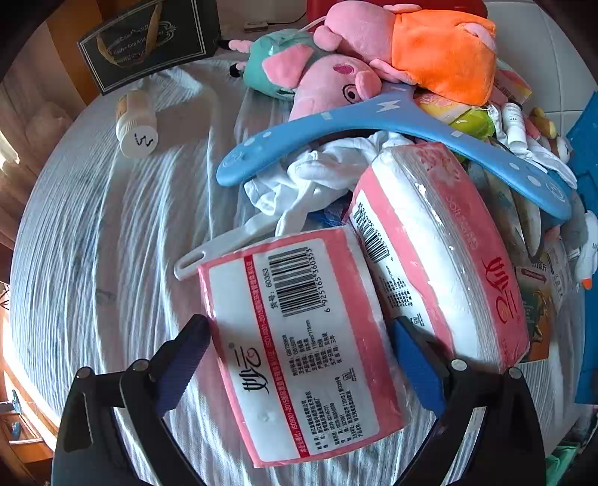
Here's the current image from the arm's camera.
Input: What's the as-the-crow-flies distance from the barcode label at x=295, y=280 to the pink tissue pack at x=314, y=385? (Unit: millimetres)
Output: 49 mm
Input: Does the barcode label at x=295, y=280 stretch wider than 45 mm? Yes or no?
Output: no
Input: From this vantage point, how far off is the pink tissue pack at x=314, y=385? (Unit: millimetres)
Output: 89 mm
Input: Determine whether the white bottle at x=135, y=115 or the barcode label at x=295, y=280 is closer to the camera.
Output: the barcode label
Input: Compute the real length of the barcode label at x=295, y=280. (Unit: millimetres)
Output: 29 mm
